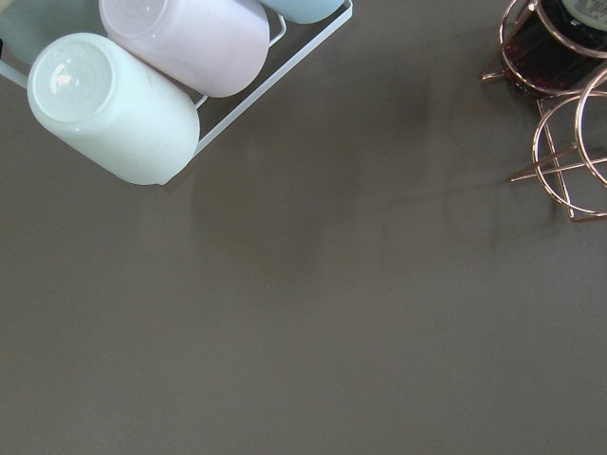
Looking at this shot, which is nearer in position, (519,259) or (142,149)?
(142,149)

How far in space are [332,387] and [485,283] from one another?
0.502 ft

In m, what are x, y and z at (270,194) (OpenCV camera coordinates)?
(-0.029, -0.031, 0.383)

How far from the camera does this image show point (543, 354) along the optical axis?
35.7cm

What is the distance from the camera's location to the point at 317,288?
375 millimetres

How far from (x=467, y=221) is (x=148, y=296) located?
0.280 meters

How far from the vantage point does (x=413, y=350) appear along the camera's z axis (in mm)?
366

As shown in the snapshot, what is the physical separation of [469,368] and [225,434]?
0.212 metres

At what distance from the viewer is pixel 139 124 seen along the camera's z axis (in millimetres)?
246

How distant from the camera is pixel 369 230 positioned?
0.375 m

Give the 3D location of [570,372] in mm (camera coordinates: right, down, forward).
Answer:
(215, 115, 355)

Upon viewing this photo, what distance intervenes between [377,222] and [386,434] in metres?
0.176

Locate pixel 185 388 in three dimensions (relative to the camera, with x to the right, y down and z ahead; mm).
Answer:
(-102, 136, 378)

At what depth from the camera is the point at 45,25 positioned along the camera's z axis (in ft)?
0.931

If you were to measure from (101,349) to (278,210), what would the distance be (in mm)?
196

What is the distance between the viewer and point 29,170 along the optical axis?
1.315 ft

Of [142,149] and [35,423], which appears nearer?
[142,149]

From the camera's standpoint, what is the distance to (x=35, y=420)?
15.19 inches

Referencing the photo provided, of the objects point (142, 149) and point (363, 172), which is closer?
point (142, 149)

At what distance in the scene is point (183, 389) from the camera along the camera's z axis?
0.378 m

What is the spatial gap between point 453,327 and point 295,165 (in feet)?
0.625
